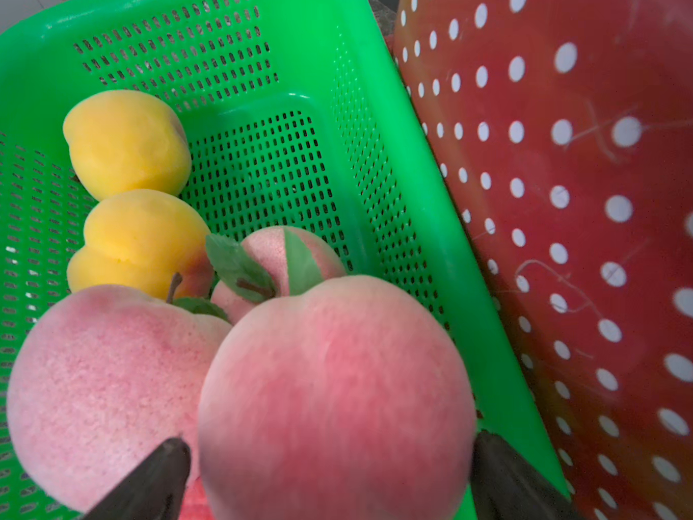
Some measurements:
Query: Which side of the red white-dotted toaster @ (x=637, y=167) is the midpoint between the pink peach @ (x=331, y=379) and the red white-dotted toaster @ (x=637, y=167), left or right?
A. right B. left
Result: B
Query: In normalised coordinates running from -1 at the left edge to +1 at the right edge, is the red white-dotted toaster @ (x=637, y=167)'s horizontal coordinate positive or negative?
A. negative B. positive
Result: B
